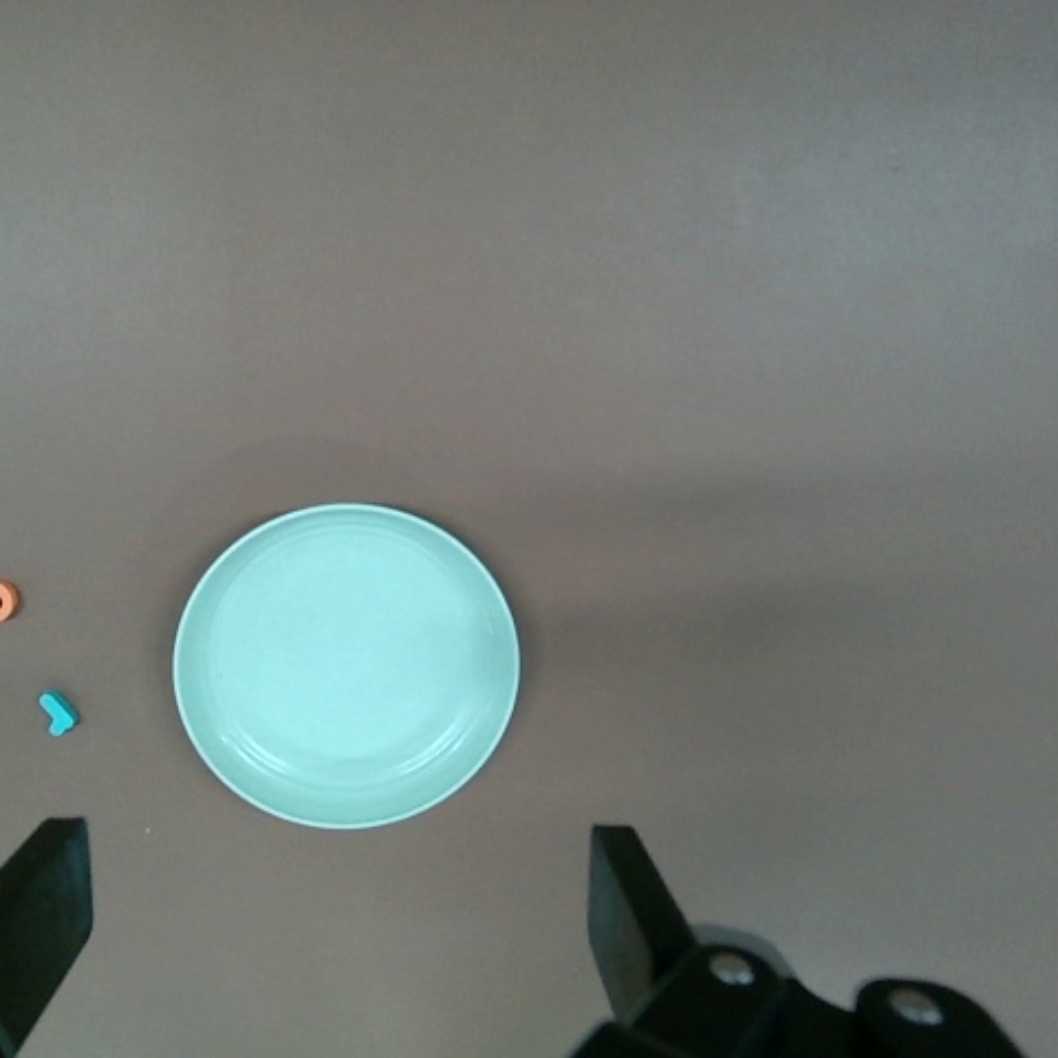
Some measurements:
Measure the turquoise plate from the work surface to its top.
It stands 0.020 metres high.
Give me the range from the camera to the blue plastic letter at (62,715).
Maybe 0.505 metres.
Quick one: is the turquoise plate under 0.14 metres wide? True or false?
false
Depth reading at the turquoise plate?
0.511 metres or so.
